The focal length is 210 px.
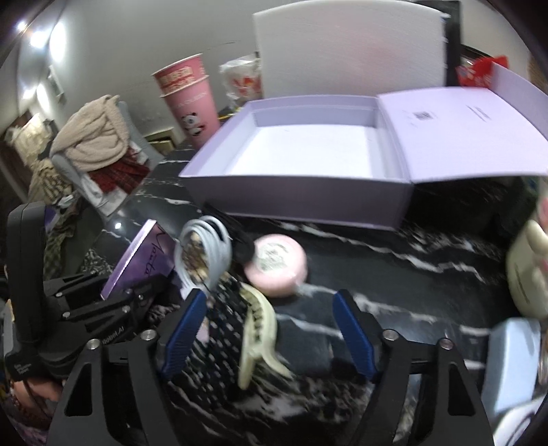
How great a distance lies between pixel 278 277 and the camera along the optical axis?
0.151 meters

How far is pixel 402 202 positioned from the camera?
0.147 metres

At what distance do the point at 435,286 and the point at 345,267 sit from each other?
0.275ft

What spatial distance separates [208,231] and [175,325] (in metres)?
0.067

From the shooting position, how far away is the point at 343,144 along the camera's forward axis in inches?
10.54

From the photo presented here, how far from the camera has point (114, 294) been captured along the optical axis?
0.139 meters

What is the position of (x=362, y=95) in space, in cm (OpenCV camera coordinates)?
(15.2, -22.9, 26.8)

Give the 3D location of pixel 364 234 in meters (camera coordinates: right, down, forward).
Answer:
(0.086, 0.000, 0.180)

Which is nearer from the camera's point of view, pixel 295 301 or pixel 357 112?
pixel 295 301

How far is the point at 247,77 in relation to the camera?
1.163ft

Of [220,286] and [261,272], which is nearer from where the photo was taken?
[220,286]

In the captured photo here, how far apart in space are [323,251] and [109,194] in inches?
34.80

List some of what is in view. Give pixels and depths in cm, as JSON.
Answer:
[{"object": "polka-dot fabric", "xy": [223, 329], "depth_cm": 12.6}, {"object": "pink round case", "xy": [279, 264], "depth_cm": 15.7}]

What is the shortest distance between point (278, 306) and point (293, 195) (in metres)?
0.094

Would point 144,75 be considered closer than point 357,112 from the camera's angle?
No

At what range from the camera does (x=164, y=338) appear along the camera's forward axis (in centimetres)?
7.0

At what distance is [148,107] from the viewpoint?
760mm

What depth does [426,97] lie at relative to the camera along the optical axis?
179mm
